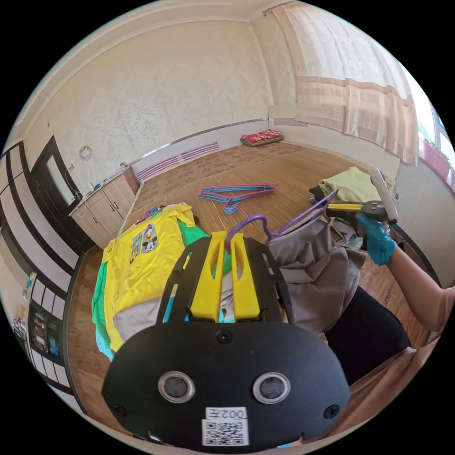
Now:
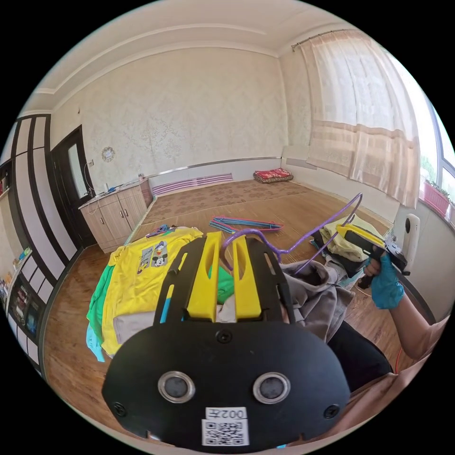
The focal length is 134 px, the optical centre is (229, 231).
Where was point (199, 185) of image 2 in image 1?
[185, 160]
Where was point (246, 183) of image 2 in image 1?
[234, 149]
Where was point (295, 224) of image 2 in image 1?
[291, 183]
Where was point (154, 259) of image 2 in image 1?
[144, 244]
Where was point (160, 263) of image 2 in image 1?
[151, 248]
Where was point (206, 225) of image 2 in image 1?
[196, 198]
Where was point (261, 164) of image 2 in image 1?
[248, 128]
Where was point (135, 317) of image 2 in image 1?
[131, 310]
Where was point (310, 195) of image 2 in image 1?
[304, 153]
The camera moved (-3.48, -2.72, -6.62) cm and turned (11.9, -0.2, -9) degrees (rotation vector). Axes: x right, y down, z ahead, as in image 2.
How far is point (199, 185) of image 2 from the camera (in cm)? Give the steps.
In image 1: (185, 160)
Lens distortion: too large to triangulate
Depth: about 196.8 cm
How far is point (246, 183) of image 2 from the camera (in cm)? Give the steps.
In image 1: (234, 149)
Lens distortion: too large to triangulate
Depth: about 195.7 cm
